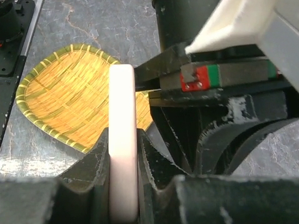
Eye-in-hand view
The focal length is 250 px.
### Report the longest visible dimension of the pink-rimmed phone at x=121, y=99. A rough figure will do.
3 inches

